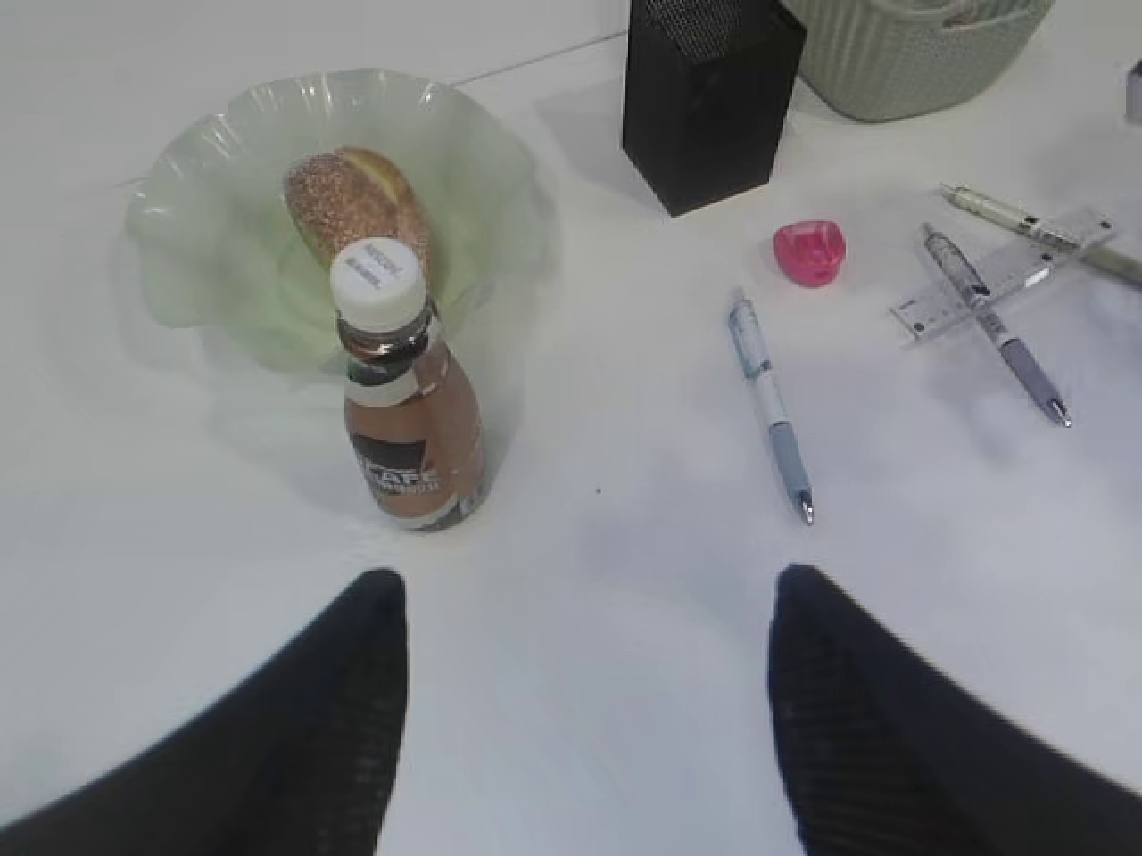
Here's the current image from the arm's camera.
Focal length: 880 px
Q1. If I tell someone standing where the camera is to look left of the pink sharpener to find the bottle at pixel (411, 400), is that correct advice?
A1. Yes.

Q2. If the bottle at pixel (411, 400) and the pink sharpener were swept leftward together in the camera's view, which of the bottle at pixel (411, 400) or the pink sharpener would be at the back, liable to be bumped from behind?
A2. The pink sharpener.

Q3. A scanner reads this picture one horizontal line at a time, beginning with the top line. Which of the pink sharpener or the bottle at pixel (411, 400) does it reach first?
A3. The pink sharpener.

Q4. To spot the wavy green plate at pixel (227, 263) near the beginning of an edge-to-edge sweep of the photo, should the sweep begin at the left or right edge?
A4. Left.

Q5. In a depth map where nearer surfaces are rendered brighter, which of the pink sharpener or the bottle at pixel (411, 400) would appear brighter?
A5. The bottle.

